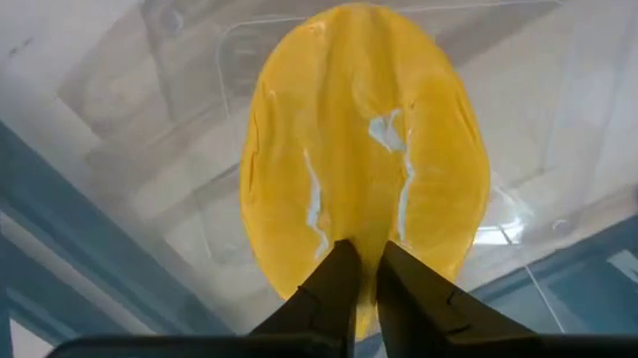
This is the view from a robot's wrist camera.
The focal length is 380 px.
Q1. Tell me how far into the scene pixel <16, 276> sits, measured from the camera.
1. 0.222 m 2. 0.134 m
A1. 1

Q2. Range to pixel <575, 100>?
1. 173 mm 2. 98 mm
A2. 1

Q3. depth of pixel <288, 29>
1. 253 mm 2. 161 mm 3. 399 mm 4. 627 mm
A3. 2

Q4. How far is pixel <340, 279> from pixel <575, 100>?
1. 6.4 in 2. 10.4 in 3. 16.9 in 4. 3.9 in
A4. 1

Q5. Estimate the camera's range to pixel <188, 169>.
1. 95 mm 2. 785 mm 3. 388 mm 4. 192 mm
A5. 4

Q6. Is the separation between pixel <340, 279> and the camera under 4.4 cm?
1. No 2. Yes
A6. 1

